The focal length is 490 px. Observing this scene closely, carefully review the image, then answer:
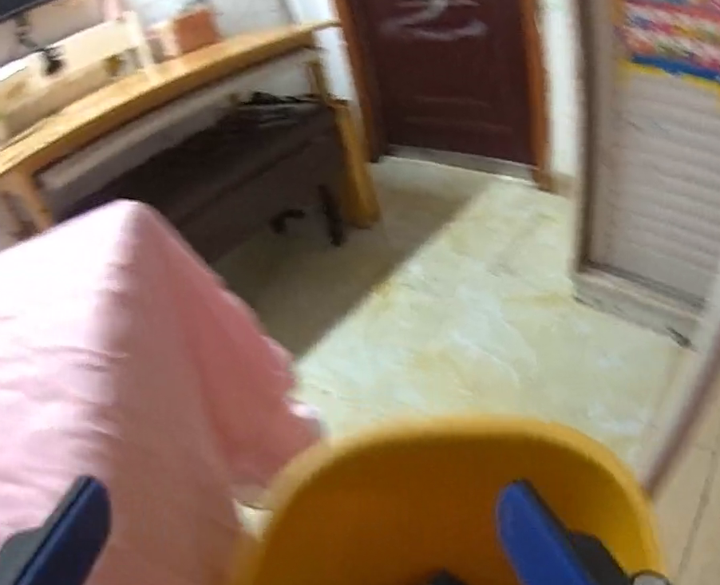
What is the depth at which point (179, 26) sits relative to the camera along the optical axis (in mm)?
1481

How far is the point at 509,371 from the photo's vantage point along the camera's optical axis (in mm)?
1108

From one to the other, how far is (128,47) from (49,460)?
5.803 ft

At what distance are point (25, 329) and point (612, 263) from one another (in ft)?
4.212

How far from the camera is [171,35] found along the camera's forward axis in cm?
147.9

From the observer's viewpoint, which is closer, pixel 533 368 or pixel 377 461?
pixel 377 461

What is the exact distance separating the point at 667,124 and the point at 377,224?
106.5 cm

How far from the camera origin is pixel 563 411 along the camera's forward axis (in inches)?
38.83

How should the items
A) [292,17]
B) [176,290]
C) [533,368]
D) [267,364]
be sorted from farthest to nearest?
1. [292,17]
2. [533,368]
3. [267,364]
4. [176,290]

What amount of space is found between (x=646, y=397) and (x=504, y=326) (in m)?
0.413

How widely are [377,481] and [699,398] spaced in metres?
0.267

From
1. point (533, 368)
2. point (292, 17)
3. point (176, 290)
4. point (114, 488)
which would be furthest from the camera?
point (292, 17)

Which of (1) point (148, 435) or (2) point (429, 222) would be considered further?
(2) point (429, 222)

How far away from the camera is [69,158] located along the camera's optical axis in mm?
919

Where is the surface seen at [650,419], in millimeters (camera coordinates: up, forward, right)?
(-252, 918, 646)

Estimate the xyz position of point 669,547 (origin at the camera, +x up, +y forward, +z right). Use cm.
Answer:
(-44.0, 68.9, 59.3)

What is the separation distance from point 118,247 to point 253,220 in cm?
102.7

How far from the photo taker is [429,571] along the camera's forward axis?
0.335m

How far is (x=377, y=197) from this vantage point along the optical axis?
190.4cm

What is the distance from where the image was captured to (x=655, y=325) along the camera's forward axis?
1111 mm

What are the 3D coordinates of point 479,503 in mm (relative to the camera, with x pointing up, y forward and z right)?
(-134, 292, 80)

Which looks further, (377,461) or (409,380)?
(409,380)

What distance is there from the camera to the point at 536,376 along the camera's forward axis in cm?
107.9
